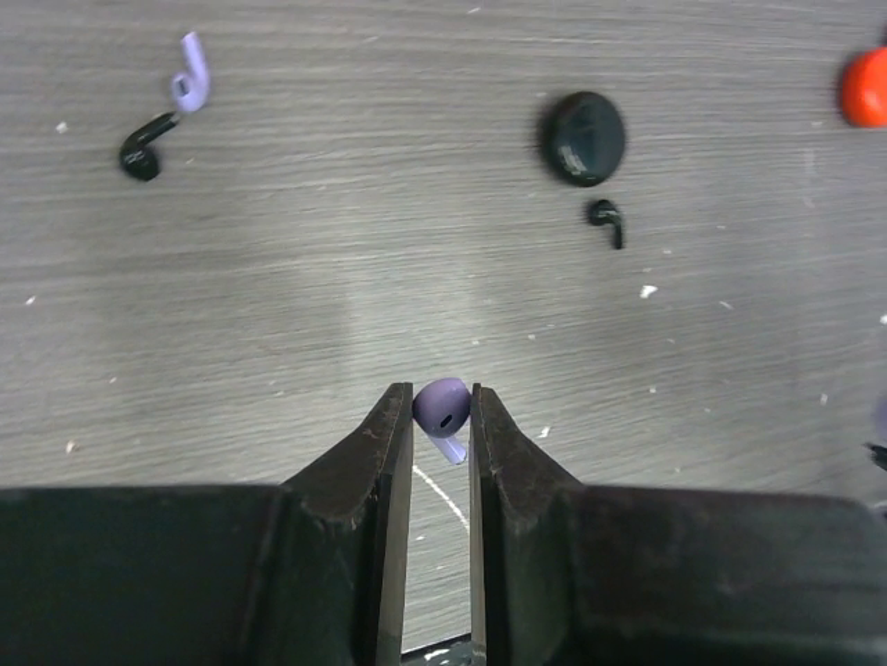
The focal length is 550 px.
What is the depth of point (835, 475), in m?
0.41
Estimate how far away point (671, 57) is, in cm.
31.4
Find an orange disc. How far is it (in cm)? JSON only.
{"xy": [864, 89], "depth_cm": 34.6}
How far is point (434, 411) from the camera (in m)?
0.14
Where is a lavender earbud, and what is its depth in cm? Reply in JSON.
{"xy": [441, 405], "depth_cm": 13.8}
